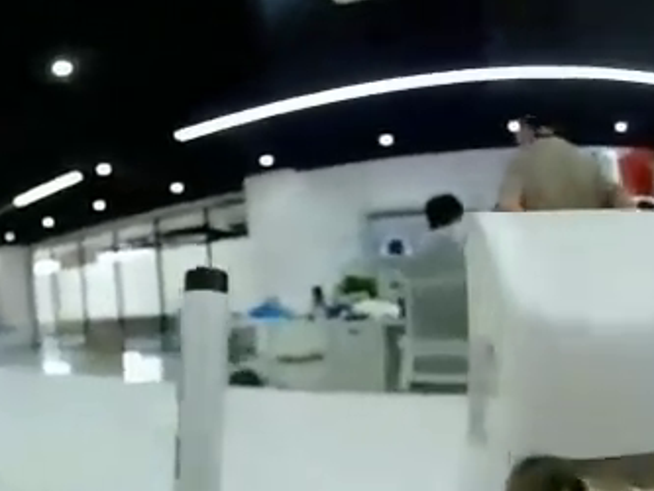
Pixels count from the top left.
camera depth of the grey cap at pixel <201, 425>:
0.10 metres.
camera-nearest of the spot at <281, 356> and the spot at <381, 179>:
The spot at <281, 356>.
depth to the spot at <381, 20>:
2.74 metres.
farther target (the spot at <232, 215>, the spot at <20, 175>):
The spot at <232, 215>.
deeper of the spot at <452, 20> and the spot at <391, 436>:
The spot at <452, 20>.
